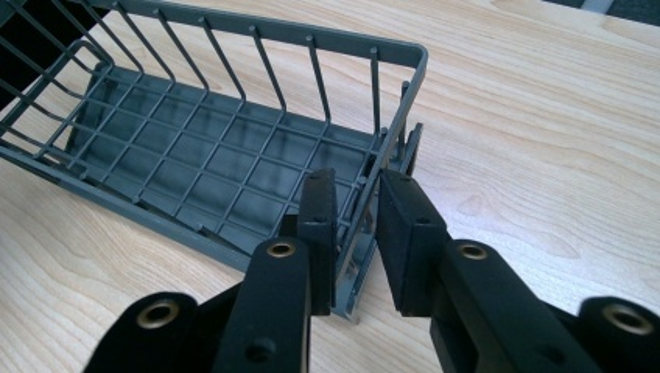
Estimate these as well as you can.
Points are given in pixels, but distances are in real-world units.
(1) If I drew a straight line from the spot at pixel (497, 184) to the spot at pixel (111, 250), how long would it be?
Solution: around 9.7 inches
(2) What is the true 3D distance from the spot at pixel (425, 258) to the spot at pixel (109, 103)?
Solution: around 9.7 inches
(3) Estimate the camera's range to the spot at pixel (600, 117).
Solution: around 8.1 inches
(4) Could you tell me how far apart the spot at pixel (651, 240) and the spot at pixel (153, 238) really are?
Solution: around 11.2 inches
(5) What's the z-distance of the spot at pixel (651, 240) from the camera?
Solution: around 6.8 inches
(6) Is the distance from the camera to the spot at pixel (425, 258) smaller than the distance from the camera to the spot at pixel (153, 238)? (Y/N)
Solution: Y
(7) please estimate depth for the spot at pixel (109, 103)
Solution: around 9.2 inches
